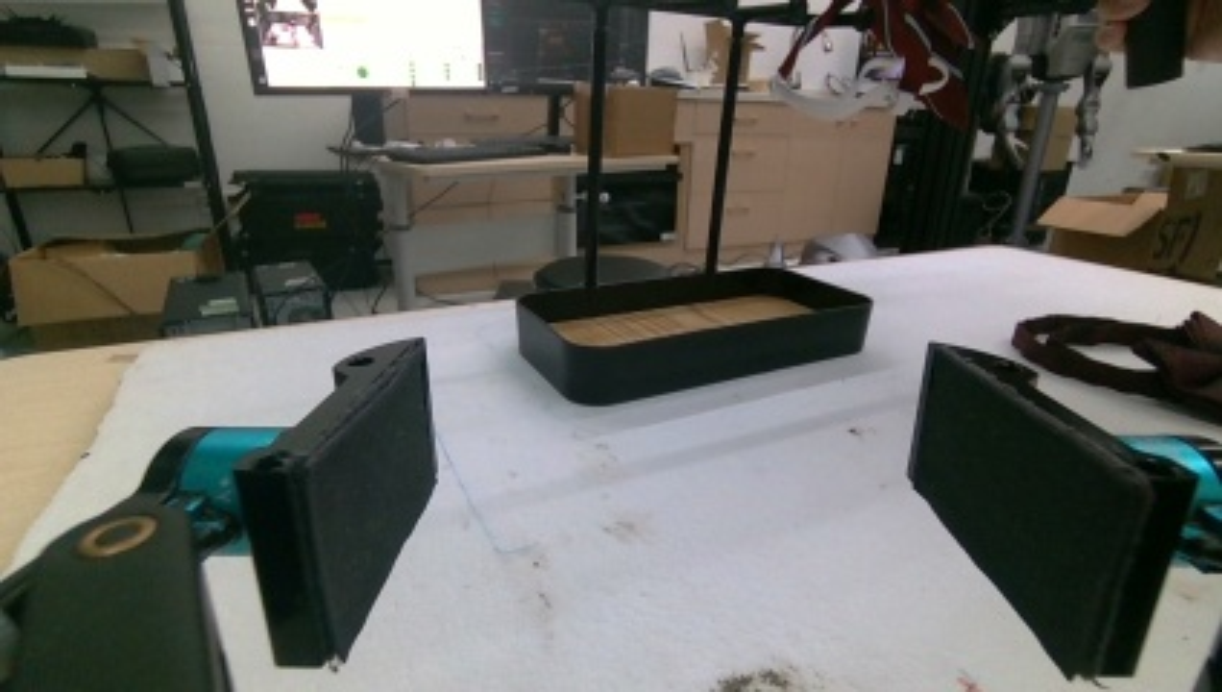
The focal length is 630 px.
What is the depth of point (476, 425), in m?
0.280
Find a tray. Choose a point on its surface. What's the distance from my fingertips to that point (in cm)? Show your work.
Where the fingertips would meet: at (664, 387), depth ≈ 11.4 cm
Tray: at (655, 356), depth ≈ 30.2 cm
Forward = object depth − fingertip depth = 30.2 − 11.4 = 18.8 cm
Right of the fingertips ≈ 1.2 cm
Down from the fingertips ≈ -0.3 cm
Straight-line distance = √(forward² + right² + down²) = √(18.8² + 1.2² + (-0.3)²) = 18.8 cm
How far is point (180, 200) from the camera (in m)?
2.520
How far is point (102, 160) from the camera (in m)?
2.380
